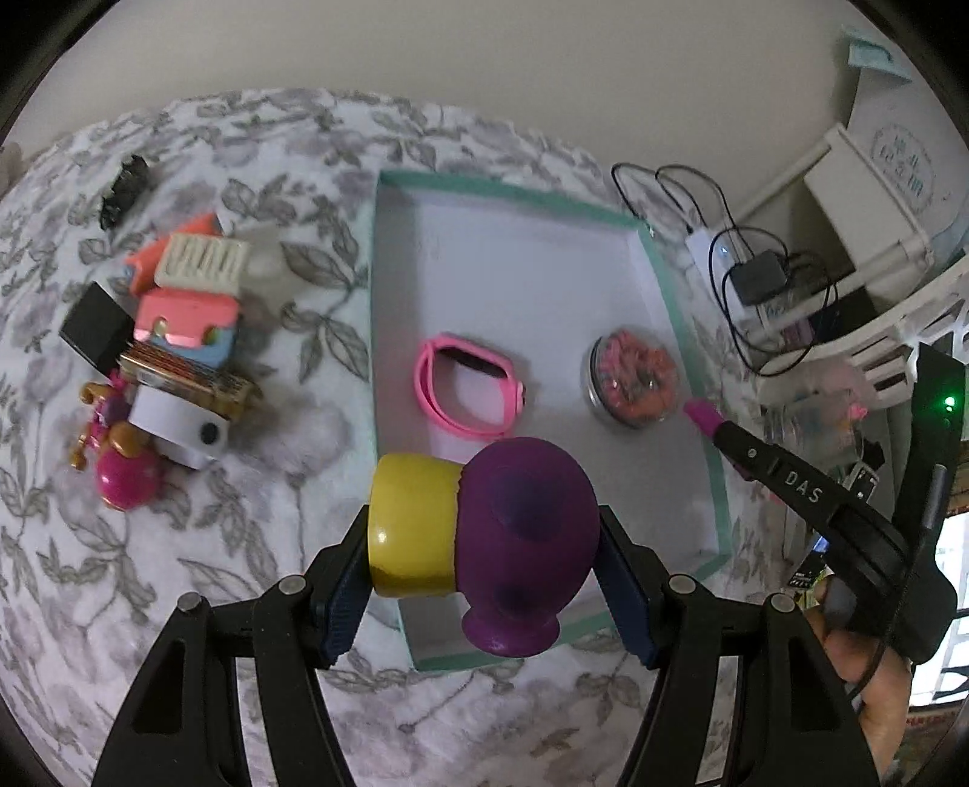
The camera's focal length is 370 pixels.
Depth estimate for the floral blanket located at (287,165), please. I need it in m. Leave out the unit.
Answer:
0.210
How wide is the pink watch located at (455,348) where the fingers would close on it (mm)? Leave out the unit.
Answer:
60
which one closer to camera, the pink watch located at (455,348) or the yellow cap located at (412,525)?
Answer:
yellow cap
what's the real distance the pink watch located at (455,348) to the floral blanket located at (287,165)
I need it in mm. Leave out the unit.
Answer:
210
